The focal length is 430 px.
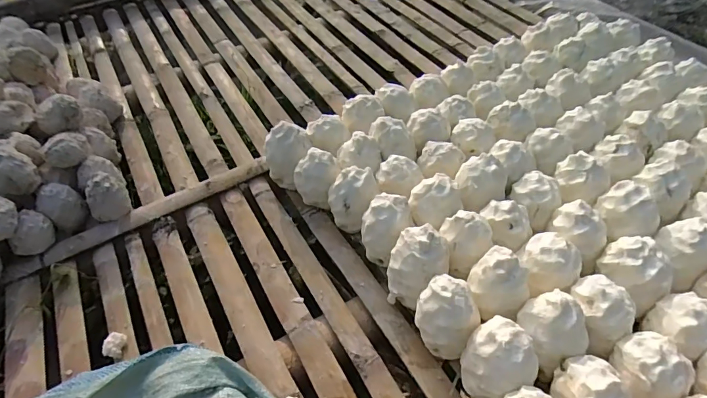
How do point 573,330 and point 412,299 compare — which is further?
point 412,299

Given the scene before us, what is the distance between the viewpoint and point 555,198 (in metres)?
0.653

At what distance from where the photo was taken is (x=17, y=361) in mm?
603

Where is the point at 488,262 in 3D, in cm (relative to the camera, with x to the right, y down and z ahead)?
(17.7, 8.3, 55.9)

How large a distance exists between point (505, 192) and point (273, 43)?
0.778 meters

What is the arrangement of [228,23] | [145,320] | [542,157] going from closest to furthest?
[145,320] → [542,157] → [228,23]

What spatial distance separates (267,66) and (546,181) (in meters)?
0.748

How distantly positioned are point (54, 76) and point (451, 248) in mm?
1060

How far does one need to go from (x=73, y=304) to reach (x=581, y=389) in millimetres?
724

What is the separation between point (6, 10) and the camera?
1.193 meters

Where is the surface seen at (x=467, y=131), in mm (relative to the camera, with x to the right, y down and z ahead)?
(200, -118, 747)

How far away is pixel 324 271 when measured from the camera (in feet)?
2.260

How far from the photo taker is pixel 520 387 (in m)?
0.486

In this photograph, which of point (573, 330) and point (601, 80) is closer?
point (573, 330)

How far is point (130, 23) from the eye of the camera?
127.1 centimetres

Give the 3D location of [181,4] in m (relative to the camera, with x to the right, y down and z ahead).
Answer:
(-0.539, -0.611, 1.333)

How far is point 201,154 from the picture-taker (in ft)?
2.925

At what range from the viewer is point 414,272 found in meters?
0.582

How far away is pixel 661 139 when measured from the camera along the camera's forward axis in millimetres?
731

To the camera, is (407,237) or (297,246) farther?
(297,246)

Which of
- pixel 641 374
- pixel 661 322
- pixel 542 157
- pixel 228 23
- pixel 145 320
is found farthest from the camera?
pixel 228 23

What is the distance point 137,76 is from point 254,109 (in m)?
0.359

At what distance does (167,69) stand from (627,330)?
1.108 metres
